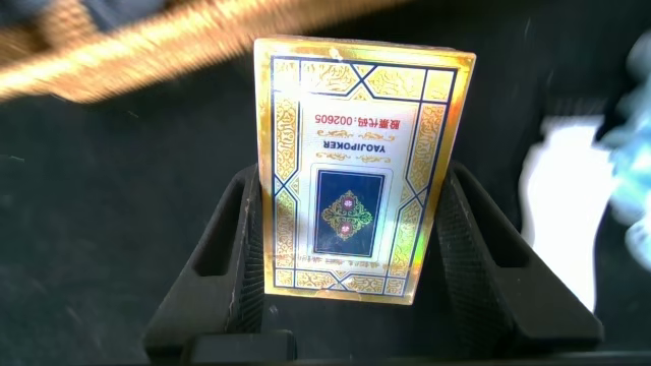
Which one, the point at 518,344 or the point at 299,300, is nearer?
the point at 518,344

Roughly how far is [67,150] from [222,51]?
0.124 m

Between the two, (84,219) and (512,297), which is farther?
(84,219)

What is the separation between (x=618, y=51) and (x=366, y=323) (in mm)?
228

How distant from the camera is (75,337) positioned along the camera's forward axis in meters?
0.243

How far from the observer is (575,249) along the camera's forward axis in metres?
0.181

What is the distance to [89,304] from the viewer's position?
236mm

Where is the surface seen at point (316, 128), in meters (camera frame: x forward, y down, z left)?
(0.095, -0.015, 0.001)

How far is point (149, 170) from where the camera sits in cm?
21.2

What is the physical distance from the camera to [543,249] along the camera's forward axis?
186mm

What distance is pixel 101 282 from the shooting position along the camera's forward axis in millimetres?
232

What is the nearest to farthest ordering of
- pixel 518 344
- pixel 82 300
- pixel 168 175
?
pixel 518 344 → pixel 168 175 → pixel 82 300

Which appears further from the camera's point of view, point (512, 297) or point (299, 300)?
point (299, 300)

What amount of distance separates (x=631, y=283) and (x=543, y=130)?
13.3 cm

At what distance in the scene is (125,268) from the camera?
229mm

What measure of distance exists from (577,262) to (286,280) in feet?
0.555

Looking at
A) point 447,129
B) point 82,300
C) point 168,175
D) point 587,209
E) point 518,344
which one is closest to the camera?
point 518,344

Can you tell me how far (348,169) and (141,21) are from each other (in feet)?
0.456

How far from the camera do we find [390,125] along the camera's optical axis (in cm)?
9.3

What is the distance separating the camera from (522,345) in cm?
6.3

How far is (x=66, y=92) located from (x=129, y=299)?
0.145 metres

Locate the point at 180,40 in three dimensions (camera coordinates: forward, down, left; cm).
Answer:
(13.8, -6.0, 5.8)

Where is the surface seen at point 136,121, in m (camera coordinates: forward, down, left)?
(0.205, -0.038, 0.115)
